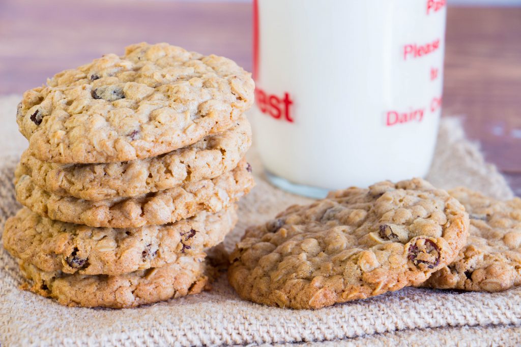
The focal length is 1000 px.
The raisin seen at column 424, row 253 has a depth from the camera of 31.2cm.
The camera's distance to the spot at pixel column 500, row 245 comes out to 33.9cm.
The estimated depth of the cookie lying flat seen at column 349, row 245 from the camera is 33.0cm.
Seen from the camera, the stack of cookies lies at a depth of 31.6cm.
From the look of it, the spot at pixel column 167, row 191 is 32.6cm from the camera.
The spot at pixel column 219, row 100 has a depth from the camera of 32.6cm.
